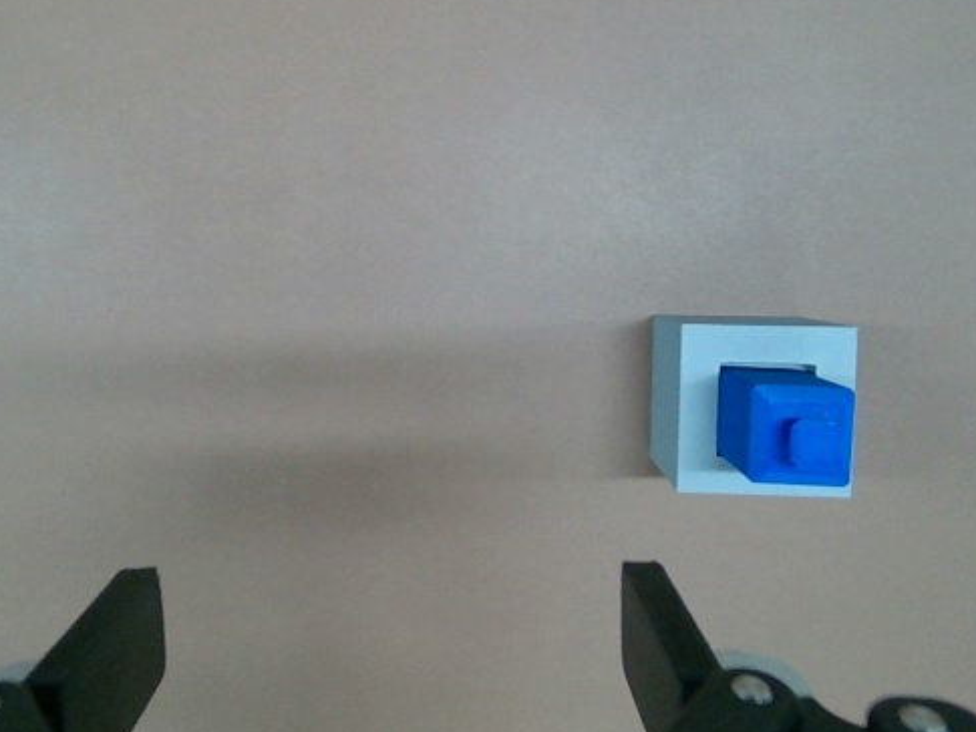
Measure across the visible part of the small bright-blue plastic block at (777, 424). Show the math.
Real size ≈ 6.5 cm
Edges: (716, 421), (851, 429)
Size in pixels = √((851 − 716)² + (429 − 421)²) = 135 px
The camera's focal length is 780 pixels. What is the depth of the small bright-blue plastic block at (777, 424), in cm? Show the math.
Depth = focal length × real size / size in pixels = 780 × 6.5 / 135 = 37.6 cm
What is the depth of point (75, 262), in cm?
50.9
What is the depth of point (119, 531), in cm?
51.6
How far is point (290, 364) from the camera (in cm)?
50.2
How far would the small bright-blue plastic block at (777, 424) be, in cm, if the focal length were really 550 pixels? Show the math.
Depth = focal length × real size / size in pixels = 550 × 6.5 / 135 = 26.5 cm
